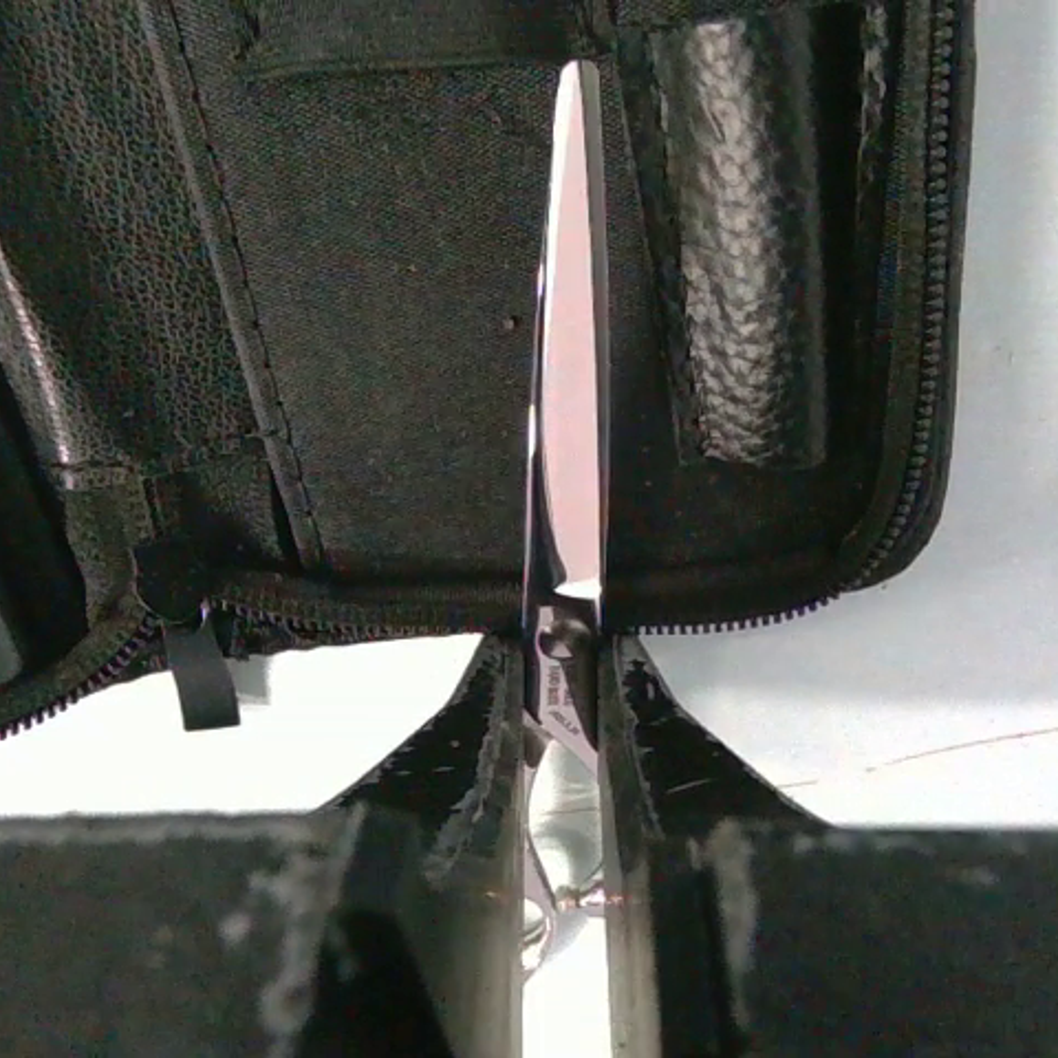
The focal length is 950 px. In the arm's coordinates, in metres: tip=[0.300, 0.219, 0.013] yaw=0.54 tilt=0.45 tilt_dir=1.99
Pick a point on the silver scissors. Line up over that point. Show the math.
Silver scissors: pixel (565, 530)
Spot straight below the gripper: (566, 642)
Error right in the image ≈ -0.001 m
Error up in the image ≈ 0.026 m
Image right, in the arm's axes = (cos(yaw), sin(yaw)) = (cos(0.54), sin(0.54)) = (0.858, 0.514)
Image up, in the arm's axes = (-sin(yaw), cos(yaw)) = (-0.514, 0.858)
Move = error right × image right + error up × image up = -0.001 × (0.858, 0.514) + 0.026 × (-0.514, 0.858) = (-0.014, 0.022) m
Goal = tip + move = (0.300, 0.219) + (-0.014, 0.022) = (0.286, 0.241) m
Length of the move = √((-0.014)² + 0.022²) = 0.026 m
Lined up before the move (within 0.02 m)? 0.026 ≥ 0.02, so no
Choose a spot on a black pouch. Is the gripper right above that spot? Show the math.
Black pouch: pixel (84, 258)
Spot straight below the gripper: (566, 642)
Error right in the image ≈ -0.058 m
Error up in the image ≈ 0.061 m
Image right, in the arm's axes = (cos(yaw), sin(yaw)) = (cos(0.54), sin(0.54)) = (0.858, 0.514)
Image up, in the arm's axes = (-sin(yaw), cos(yaw)) = (-0.514, 0.858)
Move = error right × image right + error up × image up = -0.058 × (0.858, 0.514) + 0.061 × (-0.514, 0.858) = (-0.081, 0.023) m
Goal = tip + move = (0.300, 0.219) + (-0.081, 0.023) = (0.219, 0.242) m
Length of the move = √((-0.081)² + 0.023²) = 0.084 m
Lined up (within 0.02 m)? 0.084 ≥ 0.02, so no
